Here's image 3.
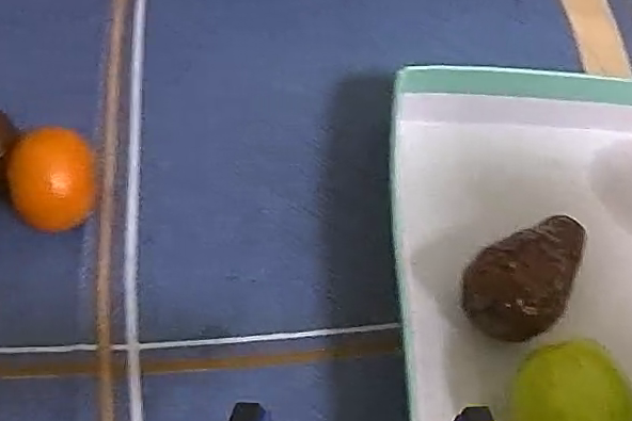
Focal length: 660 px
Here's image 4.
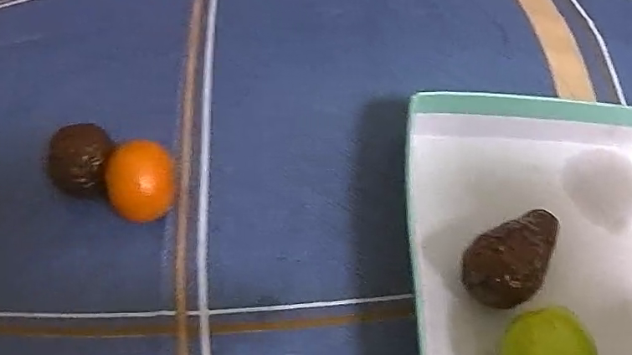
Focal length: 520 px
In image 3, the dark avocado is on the right.
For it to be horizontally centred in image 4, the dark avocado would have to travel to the left.
